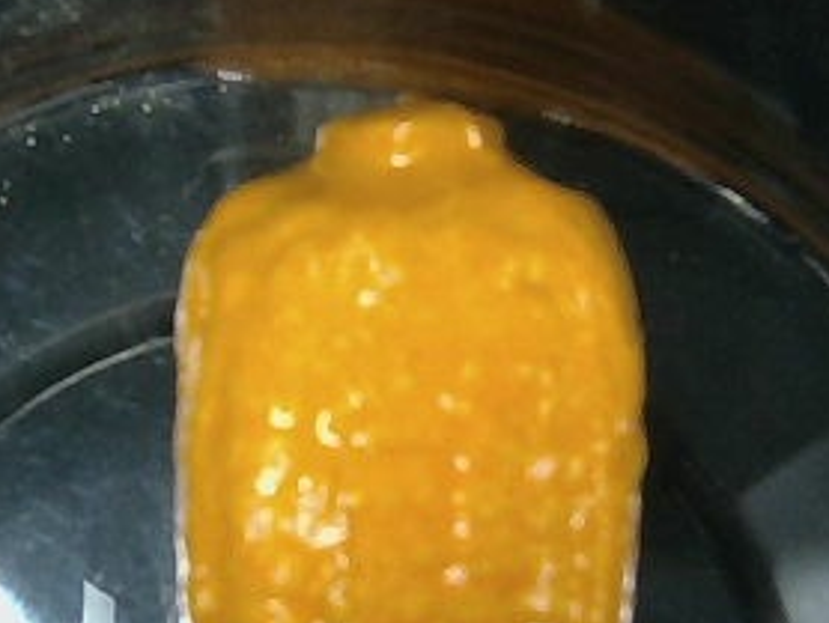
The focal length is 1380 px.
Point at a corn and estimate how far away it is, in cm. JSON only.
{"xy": [410, 439], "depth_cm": 11.1}
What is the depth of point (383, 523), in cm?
11.1
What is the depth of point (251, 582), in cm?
11.2
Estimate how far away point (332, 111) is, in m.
0.162
